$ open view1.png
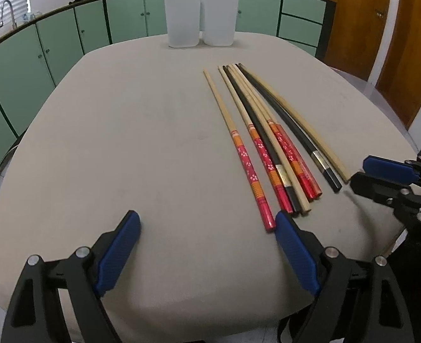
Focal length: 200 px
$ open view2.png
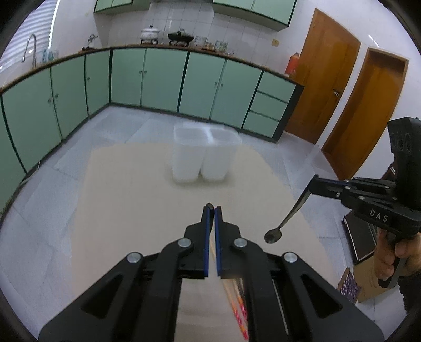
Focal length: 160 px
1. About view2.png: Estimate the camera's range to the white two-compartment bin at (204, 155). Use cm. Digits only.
36.0
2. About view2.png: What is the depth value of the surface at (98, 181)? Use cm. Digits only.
32.6
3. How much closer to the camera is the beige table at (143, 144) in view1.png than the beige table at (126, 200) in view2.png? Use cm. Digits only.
15.6
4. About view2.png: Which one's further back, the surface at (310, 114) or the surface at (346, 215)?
surface at (310, 114)
